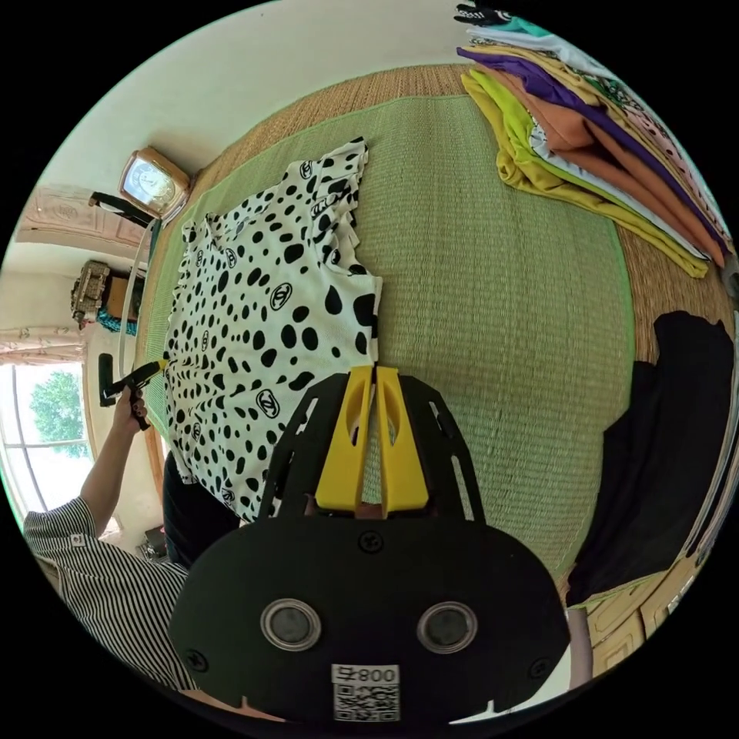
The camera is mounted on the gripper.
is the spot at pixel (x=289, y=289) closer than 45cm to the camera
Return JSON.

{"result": true}

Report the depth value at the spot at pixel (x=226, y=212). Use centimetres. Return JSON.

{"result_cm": 31.9}

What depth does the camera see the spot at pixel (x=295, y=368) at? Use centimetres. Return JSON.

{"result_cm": 20.7}

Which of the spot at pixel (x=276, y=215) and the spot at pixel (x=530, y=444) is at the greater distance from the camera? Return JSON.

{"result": "spot at pixel (x=276, y=215)"}

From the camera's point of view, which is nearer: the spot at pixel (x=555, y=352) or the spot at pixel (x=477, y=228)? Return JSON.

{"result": "spot at pixel (x=555, y=352)"}

